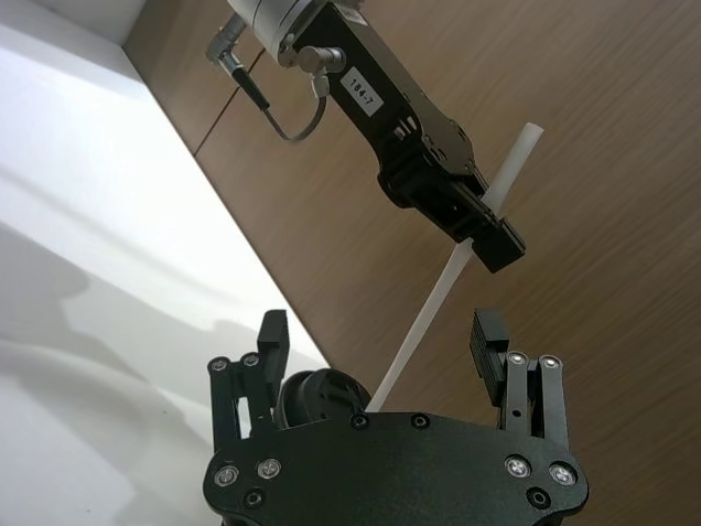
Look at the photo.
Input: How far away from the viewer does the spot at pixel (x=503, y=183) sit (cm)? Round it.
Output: 20 cm
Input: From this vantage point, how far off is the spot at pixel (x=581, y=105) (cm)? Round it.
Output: 40 cm
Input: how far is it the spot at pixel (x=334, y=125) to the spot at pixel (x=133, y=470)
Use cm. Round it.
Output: 44 cm
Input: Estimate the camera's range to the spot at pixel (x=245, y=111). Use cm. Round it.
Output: 67 cm
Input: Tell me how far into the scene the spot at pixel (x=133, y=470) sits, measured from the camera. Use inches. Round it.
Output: 11 in
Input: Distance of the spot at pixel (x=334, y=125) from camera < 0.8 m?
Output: Yes
